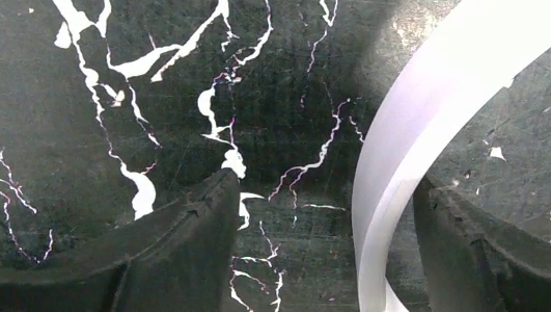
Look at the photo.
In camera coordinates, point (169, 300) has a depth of 9 centimeters.
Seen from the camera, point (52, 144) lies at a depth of 16 centimeters.
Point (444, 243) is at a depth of 10 centimeters.
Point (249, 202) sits 17 centimeters from the camera.
